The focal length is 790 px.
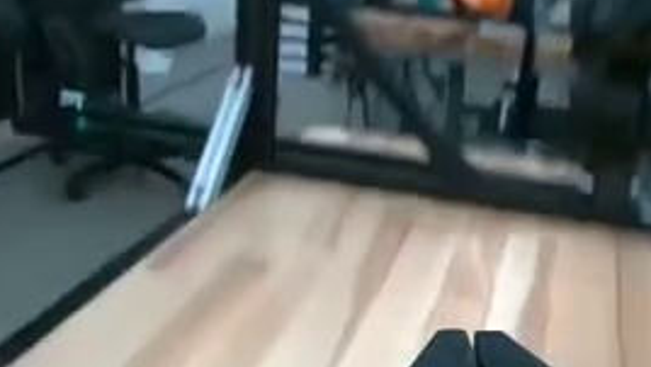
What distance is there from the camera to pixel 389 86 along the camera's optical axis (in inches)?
31.90

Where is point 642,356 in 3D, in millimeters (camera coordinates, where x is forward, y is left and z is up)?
(534, -226, -123)

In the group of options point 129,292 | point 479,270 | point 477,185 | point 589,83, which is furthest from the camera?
point 477,185

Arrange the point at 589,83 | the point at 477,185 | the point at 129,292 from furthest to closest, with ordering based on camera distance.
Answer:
the point at 477,185
the point at 589,83
the point at 129,292

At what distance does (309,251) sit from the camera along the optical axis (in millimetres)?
669

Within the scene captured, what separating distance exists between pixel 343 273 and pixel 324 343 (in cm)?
10.6

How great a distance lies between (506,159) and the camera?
2.725ft

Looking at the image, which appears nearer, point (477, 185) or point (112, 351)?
point (112, 351)

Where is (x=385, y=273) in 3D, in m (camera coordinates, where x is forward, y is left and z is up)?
(0.636, -0.050, -0.073)

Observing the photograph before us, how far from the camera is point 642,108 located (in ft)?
2.30

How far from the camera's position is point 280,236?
0.69 metres

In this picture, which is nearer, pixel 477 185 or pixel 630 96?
pixel 630 96

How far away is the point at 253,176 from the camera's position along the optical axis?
0.83 m

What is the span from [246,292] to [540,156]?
0.38 m

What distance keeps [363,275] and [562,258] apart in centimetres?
18.2

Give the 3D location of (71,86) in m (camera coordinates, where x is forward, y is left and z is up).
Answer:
(0.919, 0.277, 0.105)

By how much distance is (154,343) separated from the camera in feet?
1.73

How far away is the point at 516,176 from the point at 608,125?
0.363ft

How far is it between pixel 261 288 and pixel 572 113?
1.139 feet

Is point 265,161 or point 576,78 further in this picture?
point 265,161

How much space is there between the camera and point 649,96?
694 mm

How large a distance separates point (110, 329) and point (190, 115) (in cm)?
41.3

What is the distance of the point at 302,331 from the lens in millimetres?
547
